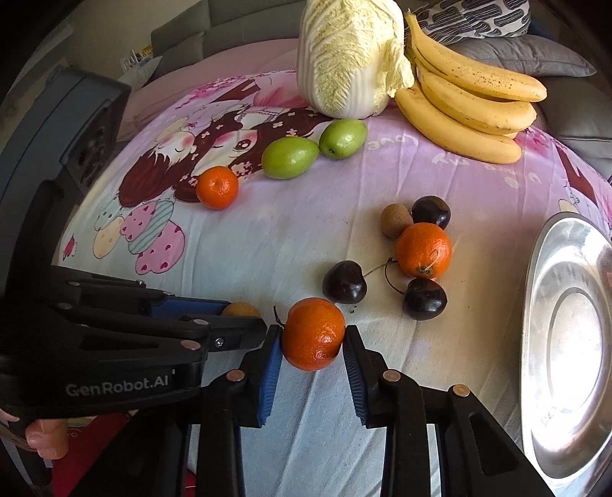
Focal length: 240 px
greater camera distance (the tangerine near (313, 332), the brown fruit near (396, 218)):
brown fruit
